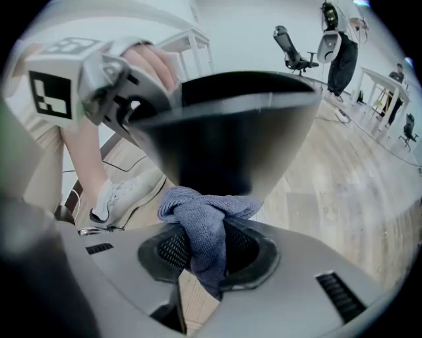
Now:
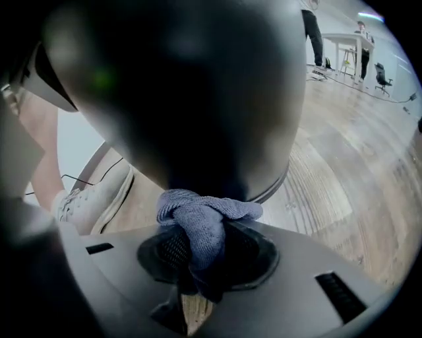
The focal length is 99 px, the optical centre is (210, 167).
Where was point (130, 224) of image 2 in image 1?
hidden
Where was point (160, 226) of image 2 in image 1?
on the gripper
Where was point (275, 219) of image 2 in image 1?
hidden
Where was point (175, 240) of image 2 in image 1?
on the gripper
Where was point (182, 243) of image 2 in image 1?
on the gripper
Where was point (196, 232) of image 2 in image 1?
moved
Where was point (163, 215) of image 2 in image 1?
on the gripper
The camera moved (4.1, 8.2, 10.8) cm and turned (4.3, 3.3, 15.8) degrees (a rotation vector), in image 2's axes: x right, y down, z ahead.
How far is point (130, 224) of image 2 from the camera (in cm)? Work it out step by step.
In image 1: hidden, so can't triangulate
Estimated depth ≈ 14.6 cm
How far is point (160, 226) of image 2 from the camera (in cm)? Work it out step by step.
In image 1: it moves with the camera, so can't triangulate
Estimated depth ≈ 7.5 cm
